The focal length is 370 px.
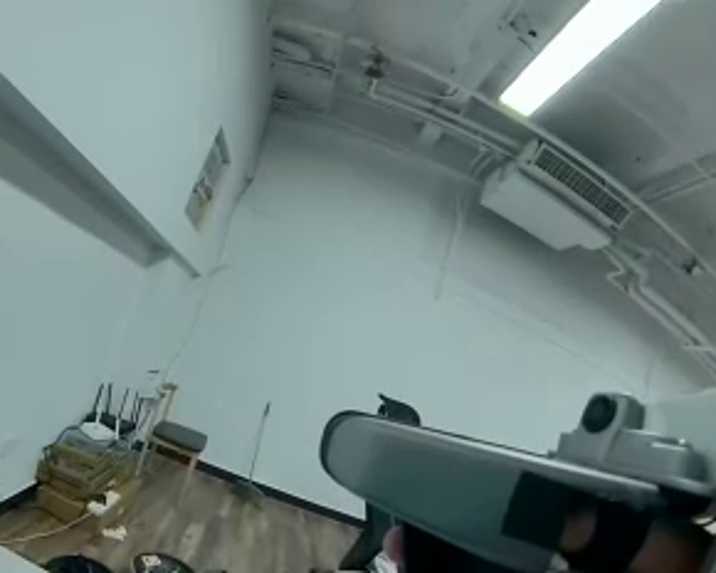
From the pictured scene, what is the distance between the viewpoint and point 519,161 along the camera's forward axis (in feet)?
8.773

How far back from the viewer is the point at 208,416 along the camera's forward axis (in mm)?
2526

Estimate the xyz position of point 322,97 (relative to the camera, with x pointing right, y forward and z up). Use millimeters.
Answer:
(-225, 2855, 1463)

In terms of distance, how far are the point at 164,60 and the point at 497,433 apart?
330.5cm

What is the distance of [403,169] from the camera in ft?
10.555

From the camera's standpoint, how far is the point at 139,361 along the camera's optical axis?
82.74 inches

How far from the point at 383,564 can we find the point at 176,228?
191.8 cm

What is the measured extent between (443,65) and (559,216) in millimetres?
1313

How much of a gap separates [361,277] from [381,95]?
1.348m

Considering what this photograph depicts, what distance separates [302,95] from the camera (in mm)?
2892

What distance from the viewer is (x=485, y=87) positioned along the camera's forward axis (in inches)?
98.58

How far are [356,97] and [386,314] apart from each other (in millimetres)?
1678

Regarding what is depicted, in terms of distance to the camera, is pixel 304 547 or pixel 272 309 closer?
pixel 304 547

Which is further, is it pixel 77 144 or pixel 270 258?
pixel 270 258

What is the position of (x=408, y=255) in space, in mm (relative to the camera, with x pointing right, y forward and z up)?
(405, 3088, 250)

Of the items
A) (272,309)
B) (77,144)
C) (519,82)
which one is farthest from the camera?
(272,309)

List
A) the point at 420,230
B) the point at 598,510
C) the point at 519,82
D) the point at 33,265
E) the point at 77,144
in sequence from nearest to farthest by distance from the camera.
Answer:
the point at 598,510 < the point at 77,144 < the point at 33,265 < the point at 519,82 < the point at 420,230

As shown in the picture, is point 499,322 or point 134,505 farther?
point 499,322

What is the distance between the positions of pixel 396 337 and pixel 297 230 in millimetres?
1134

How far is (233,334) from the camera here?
268.9cm

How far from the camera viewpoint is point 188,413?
249.4 cm

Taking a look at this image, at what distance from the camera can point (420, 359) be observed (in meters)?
2.960

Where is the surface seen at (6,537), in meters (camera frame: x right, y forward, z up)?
(-1.374, 0.800, -0.925)
